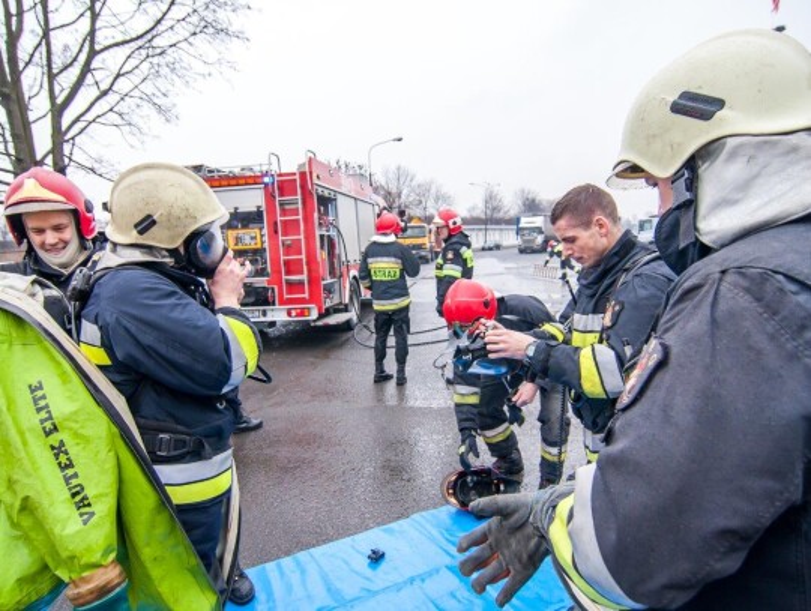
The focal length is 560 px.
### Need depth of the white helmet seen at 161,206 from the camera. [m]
The depth is 1.401 m.

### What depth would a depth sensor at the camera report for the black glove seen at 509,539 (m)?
Roughly 1.059 m.

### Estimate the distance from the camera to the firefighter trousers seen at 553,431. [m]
It's 2.611 m away.

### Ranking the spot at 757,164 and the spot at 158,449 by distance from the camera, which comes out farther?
The spot at 158,449 sits farther back.

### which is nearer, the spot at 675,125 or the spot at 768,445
The spot at 768,445 is closer.

